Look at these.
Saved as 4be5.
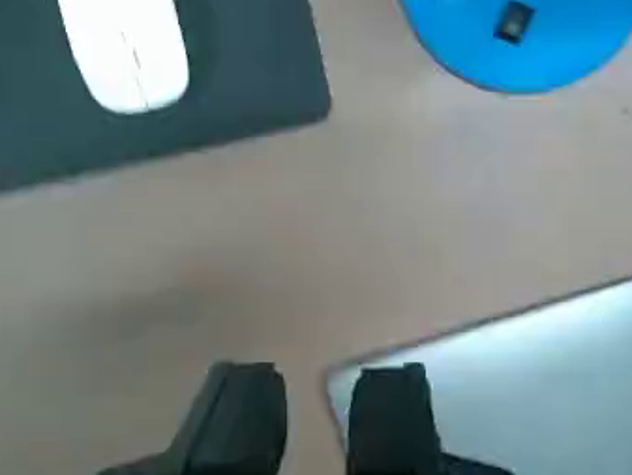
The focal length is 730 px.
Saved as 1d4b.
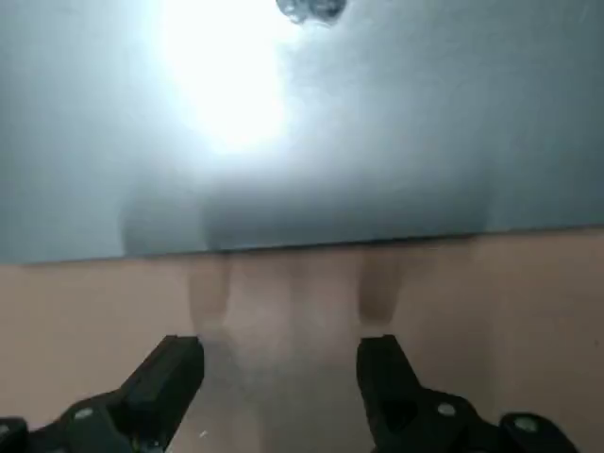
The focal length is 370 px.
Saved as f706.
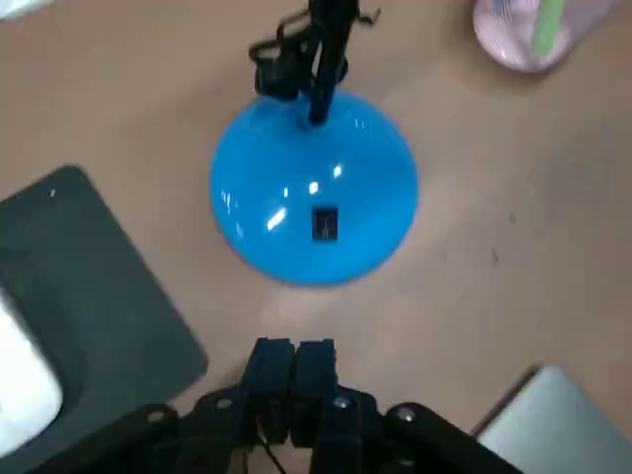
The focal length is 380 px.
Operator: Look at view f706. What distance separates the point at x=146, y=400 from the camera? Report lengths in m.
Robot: Around 0.221m.
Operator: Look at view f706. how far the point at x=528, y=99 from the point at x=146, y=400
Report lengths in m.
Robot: 0.340m
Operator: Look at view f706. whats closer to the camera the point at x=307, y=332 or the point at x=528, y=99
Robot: The point at x=307, y=332 is in front.
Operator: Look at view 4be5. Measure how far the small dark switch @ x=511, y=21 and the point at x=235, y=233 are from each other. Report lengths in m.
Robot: Estimated: 0.187m.
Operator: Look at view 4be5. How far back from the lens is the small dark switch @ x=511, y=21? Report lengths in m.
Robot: 0.350m, roughly.
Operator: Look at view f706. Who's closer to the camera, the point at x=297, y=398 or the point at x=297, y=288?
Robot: The closer one is the point at x=297, y=398.
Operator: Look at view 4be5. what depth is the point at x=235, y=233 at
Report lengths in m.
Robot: Estimated at 0.411m.
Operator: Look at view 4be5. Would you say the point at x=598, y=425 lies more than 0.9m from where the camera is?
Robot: no
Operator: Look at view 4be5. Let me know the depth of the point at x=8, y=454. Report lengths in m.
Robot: It's 0.439m away.
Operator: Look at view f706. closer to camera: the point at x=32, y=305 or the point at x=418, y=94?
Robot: It looks like the point at x=32, y=305 is nearer.
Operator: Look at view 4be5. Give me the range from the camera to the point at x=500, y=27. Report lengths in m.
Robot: That's 0.353m.
